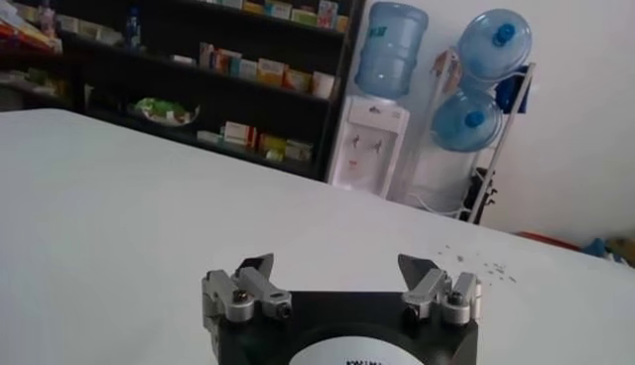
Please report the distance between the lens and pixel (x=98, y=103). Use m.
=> 1.92
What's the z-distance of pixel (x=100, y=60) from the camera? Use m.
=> 2.02
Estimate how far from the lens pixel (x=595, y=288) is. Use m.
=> 0.47
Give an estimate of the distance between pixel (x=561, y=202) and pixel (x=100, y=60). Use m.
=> 2.83
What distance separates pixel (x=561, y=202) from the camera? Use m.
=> 1.79
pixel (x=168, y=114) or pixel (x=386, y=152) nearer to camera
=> pixel (x=386, y=152)
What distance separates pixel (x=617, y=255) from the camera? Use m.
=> 1.60
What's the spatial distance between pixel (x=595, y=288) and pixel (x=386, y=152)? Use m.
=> 1.10
